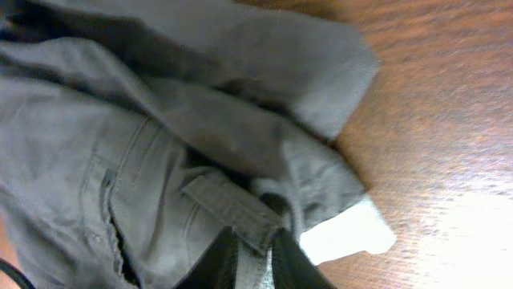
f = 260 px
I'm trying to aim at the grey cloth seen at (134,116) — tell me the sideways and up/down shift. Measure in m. Left: 0.066m, up: 0.025m
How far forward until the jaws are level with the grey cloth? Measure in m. Approx. 0.063m
